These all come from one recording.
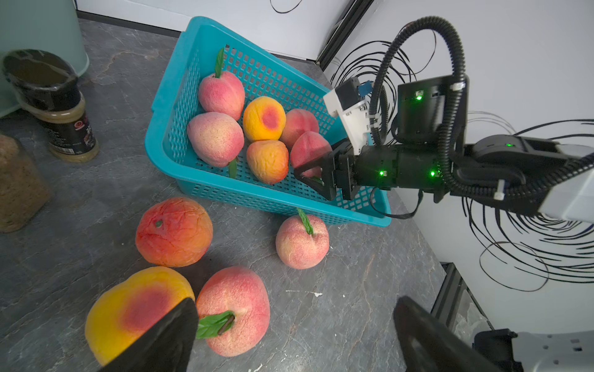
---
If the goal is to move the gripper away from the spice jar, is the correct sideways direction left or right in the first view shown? Right
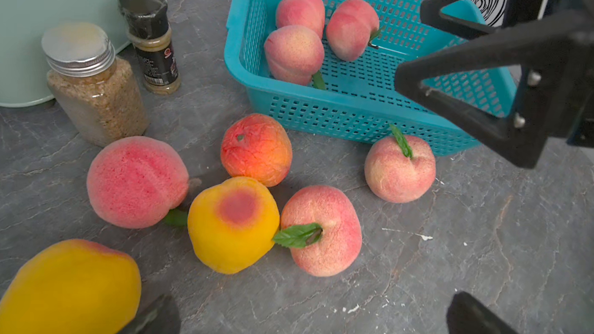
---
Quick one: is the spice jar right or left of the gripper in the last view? Left
